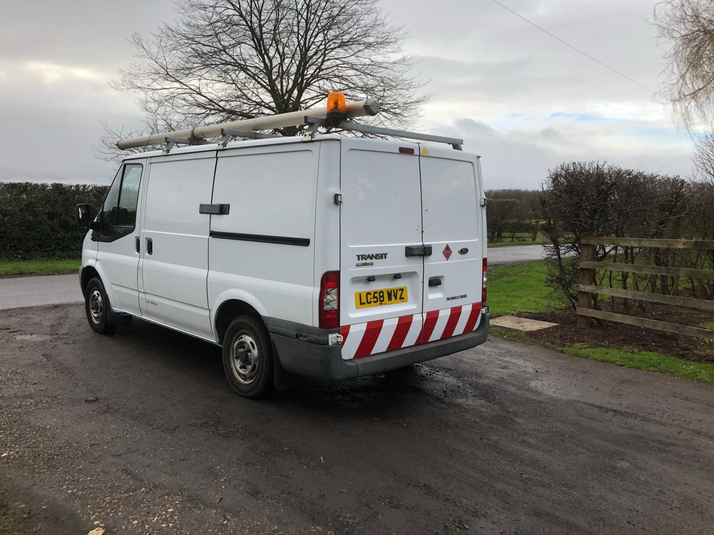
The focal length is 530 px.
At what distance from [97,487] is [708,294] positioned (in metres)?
9.72

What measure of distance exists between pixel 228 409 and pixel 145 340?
2866mm

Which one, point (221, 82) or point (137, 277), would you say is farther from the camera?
point (221, 82)

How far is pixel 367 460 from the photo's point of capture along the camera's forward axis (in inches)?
149

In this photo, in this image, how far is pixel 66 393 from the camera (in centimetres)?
498

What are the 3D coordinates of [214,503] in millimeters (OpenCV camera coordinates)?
(-853, 1415, 3191)

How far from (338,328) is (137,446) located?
5.62 feet

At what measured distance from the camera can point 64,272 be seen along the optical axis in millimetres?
14492

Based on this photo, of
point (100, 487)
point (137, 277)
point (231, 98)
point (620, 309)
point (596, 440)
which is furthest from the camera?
point (231, 98)

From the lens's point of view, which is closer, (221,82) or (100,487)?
(100,487)

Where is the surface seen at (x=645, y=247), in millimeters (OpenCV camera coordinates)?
(4113, -284, 7590)

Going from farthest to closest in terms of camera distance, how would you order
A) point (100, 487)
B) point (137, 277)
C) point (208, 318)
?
point (137, 277)
point (208, 318)
point (100, 487)

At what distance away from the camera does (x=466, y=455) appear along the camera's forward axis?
152 inches

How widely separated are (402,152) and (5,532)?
3773 millimetres

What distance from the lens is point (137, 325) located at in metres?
7.90

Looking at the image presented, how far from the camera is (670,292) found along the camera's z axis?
29.6 ft

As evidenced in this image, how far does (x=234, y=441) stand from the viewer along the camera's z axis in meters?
4.04

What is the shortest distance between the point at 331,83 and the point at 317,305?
47.9ft

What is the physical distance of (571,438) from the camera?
13.8 feet

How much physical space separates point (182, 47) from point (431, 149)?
14.5 meters

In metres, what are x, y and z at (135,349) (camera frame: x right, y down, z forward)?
(-2.74, 1.01, 6.58)

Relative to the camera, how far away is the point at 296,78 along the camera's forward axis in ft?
55.9

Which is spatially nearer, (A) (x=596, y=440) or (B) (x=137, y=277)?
(A) (x=596, y=440)
